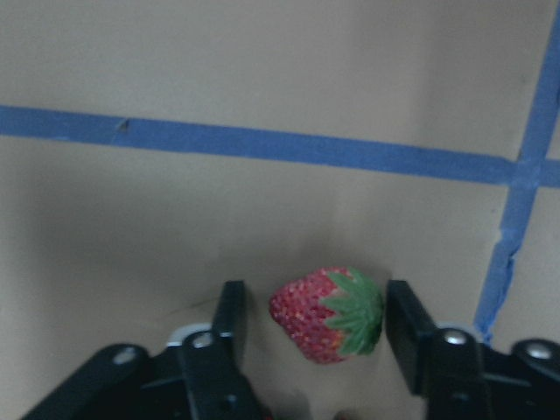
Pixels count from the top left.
> What's the camera depth reading for the spot at (517, 60), in inches?
5.1in
> need distance the spot at (517, 60) to the spot at (79, 95)
In inches, please.
5.6in
> Need depth of the spot at (79, 95) from the camera. In inches, please.
5.2in
> Quick one: depth of the spot at (106, 191), in inches?
5.6in
> the depth at the spot at (528, 170), in inches?
5.5in
